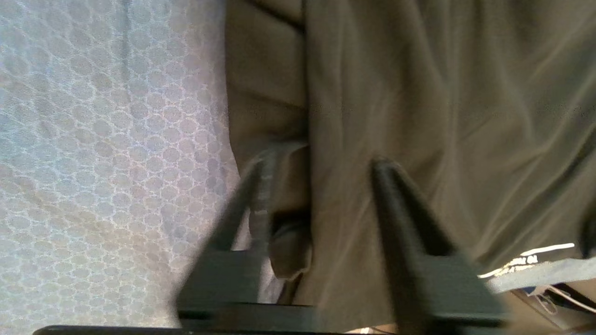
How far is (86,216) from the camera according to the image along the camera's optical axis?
5.25 inches

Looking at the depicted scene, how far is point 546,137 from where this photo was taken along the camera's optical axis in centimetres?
20.6

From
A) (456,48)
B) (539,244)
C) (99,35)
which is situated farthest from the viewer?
(539,244)

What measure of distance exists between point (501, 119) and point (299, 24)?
0.473ft

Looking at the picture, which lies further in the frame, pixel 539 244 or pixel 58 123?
pixel 539 244

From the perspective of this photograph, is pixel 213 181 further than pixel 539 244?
No

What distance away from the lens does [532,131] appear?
0.199 meters

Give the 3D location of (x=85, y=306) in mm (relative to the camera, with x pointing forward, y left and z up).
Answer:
(160, 113, -72)

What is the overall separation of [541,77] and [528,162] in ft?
0.176

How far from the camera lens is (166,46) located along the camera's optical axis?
0.386 ft

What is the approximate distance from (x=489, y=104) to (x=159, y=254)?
0.204 meters

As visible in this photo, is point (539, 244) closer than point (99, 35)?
No

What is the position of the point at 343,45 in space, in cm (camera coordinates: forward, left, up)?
(12.6, -1.9, 5.3)

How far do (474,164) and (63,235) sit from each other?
216mm

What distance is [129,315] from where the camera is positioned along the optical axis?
17.2cm

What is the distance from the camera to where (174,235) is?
0.152 metres

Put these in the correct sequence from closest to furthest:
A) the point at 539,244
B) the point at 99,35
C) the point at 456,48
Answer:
1. the point at 99,35
2. the point at 456,48
3. the point at 539,244

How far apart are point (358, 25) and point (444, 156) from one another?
0.247ft

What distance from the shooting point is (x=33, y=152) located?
0.381ft

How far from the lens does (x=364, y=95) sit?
0.125 meters

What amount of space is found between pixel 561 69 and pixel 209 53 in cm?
21.3

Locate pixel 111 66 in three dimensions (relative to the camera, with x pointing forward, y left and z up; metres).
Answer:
(0.113, 0.070, 0.039)

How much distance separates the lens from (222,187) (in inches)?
5.98
